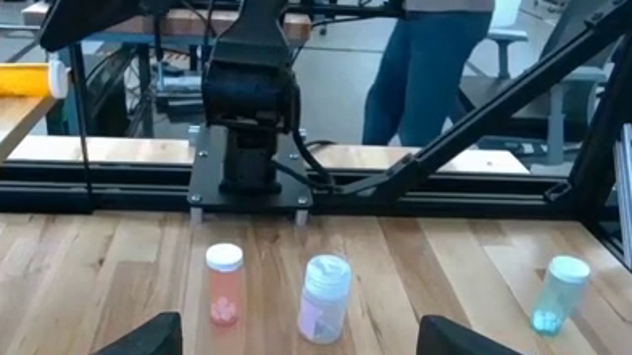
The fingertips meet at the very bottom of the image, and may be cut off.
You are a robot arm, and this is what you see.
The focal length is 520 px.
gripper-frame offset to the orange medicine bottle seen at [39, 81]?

Expressed in the hand's own frame, the displacement to the orange medicine bottle seen at [39, 81] is 0.184 m to the left, 0.040 m up and 0.324 m forward.

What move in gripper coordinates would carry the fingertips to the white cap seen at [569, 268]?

Using the gripper's own axes, the move from the fingertips to the white cap seen at [569, 268] is 0.215 m to the right, 0.089 m down and 0.260 m forward.

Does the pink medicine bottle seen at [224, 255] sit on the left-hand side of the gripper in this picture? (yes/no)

yes

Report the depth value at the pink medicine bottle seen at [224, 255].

The estimated depth of the pink medicine bottle seen at [224, 255] from the camera is 0.376 m.

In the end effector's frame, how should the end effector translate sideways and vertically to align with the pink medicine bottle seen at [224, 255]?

To center the pink medicine bottle seen at [224, 255] on the tool axis, the gripper moves 0.039 m to the left and 0.077 m down.

